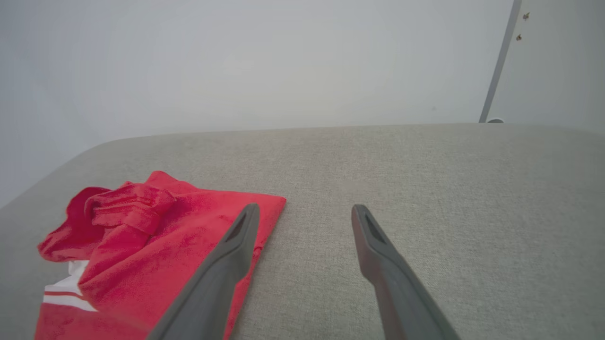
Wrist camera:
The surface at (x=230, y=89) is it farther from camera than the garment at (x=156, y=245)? Yes
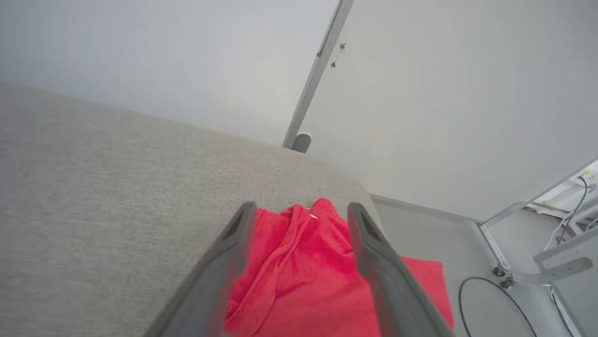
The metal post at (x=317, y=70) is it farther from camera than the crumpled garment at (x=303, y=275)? Yes
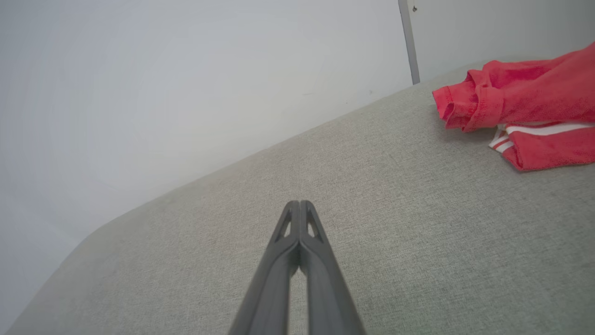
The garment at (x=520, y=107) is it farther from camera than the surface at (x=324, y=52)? No
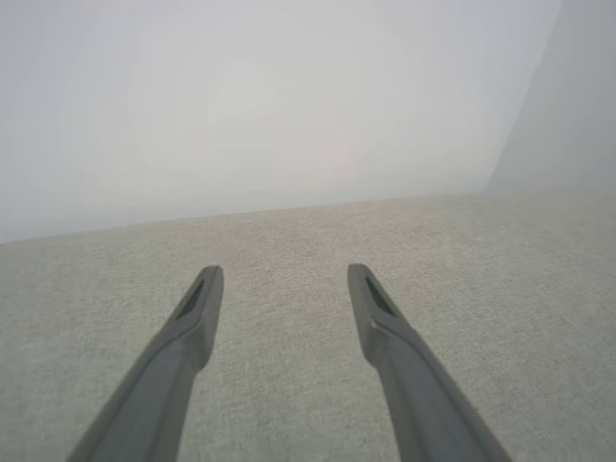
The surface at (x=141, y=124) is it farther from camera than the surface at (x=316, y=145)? No
